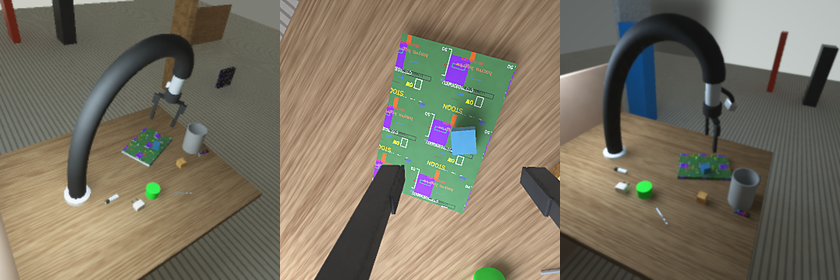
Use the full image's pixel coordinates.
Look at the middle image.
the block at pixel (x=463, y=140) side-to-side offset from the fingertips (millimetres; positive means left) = -13
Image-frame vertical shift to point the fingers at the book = up
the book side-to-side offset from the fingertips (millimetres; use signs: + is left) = 19
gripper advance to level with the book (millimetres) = 146
